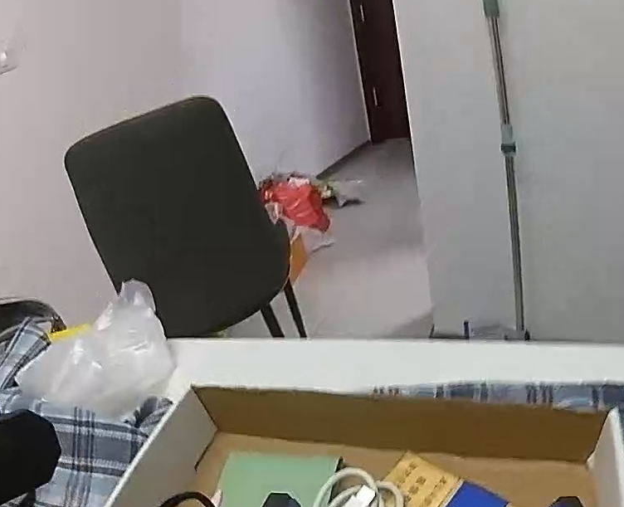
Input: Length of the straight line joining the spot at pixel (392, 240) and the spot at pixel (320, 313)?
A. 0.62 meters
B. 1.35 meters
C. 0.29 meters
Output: A.
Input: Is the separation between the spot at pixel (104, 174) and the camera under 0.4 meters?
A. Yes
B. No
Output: B.
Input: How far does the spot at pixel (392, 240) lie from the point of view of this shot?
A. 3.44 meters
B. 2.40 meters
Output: B.
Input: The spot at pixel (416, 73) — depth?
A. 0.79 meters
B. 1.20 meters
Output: B.
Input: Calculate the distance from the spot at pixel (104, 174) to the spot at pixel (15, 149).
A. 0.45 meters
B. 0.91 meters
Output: B.
